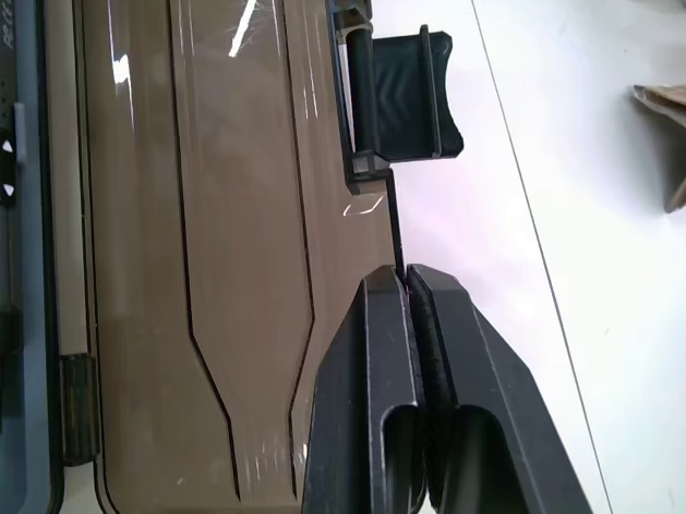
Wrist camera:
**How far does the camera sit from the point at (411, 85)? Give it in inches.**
4.6 in

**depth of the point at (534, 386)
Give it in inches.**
2.5 in

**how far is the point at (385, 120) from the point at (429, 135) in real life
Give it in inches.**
0.5 in

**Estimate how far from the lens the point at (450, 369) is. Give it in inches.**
2.4 in

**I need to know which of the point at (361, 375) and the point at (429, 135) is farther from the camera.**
the point at (429, 135)

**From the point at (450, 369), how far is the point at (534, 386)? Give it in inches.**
0.5 in

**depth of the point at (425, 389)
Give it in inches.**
2.5 in

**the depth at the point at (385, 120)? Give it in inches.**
4.5 in

